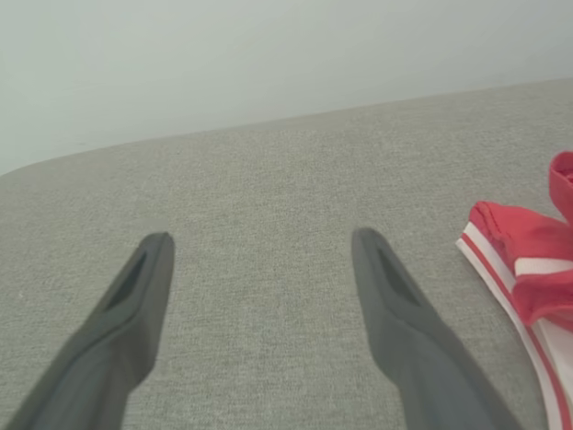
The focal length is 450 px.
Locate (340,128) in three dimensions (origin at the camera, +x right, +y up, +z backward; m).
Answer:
(0.053, 0.083, -0.431)

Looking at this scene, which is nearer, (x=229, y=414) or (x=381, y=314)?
(x=381, y=314)

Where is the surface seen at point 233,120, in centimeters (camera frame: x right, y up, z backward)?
(-8.1, 14.7, -69.4)

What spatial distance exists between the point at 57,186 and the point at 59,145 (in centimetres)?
35.4

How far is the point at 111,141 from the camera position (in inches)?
28.97

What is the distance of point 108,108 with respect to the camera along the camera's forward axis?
70.0 centimetres

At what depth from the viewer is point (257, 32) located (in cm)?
61.9

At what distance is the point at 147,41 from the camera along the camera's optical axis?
636mm

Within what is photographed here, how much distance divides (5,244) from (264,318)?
24.5 cm

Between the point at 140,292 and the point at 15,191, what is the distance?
1.461ft

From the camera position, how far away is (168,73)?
0.66 metres

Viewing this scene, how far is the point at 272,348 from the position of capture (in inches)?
8.90

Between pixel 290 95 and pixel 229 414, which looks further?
pixel 290 95

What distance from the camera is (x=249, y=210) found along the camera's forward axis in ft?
1.07

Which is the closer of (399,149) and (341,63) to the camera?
(399,149)

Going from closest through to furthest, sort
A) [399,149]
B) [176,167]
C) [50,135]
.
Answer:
[399,149] < [176,167] < [50,135]

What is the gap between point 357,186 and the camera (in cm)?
32.8

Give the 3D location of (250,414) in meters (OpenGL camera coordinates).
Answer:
(-0.016, -0.089, -0.201)

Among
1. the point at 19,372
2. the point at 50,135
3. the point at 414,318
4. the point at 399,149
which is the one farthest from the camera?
the point at 50,135

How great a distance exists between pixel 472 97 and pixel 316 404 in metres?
0.36

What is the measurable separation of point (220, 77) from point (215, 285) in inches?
18.25

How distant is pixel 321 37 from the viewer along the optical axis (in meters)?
0.62
